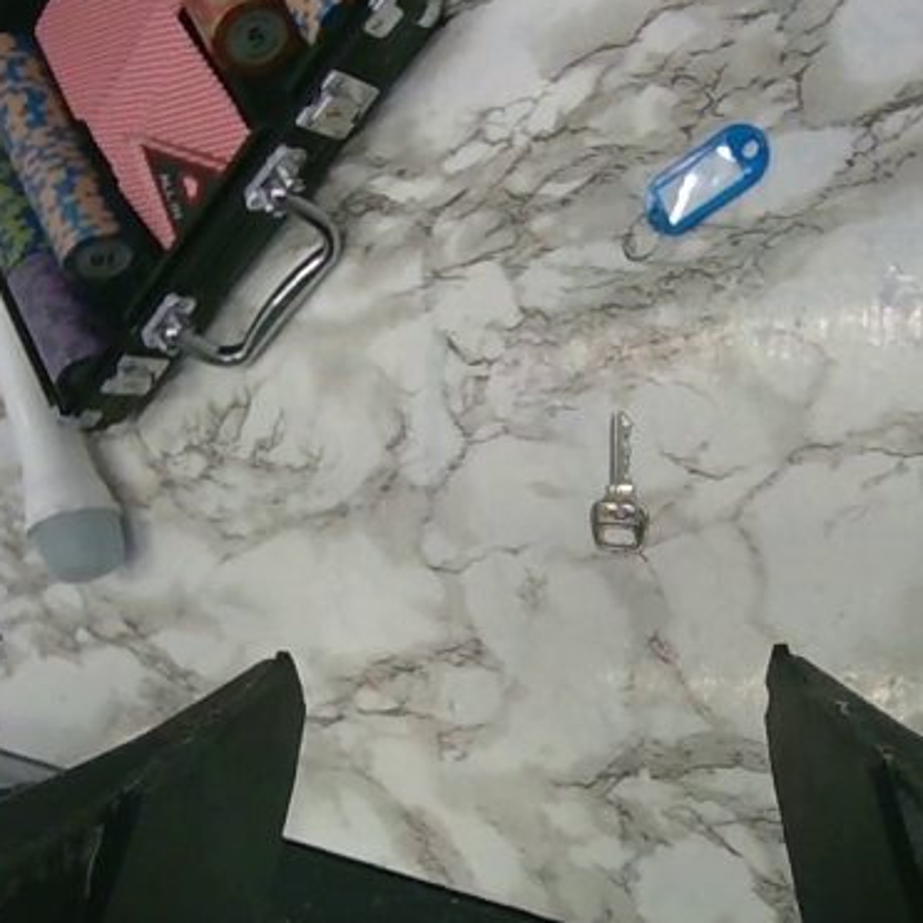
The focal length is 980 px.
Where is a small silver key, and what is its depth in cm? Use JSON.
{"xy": [618, 513], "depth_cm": 37.6}
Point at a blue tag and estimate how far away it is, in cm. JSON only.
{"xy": [727, 165], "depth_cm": 33.5}
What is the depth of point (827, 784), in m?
0.115
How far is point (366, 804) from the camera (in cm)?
46.9
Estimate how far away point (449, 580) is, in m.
0.426
